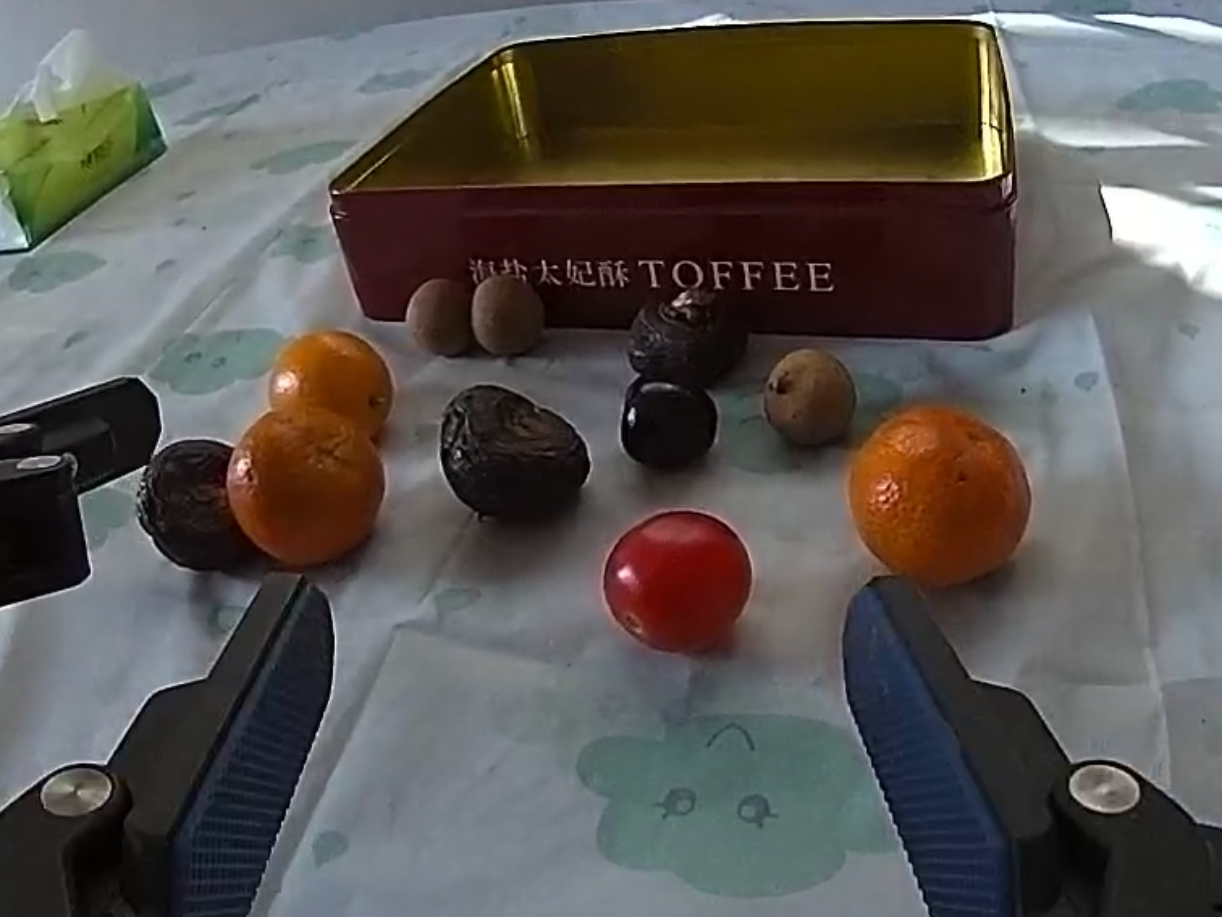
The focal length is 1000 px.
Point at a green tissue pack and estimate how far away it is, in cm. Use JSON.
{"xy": [84, 123], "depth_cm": 55.5}
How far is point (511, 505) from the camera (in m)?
0.242
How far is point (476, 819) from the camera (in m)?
0.180
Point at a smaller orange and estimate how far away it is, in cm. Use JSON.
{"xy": [299, 481], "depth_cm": 23.9}
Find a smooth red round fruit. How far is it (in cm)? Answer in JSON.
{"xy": [676, 583], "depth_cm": 19.8}
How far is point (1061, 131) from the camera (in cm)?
40.0
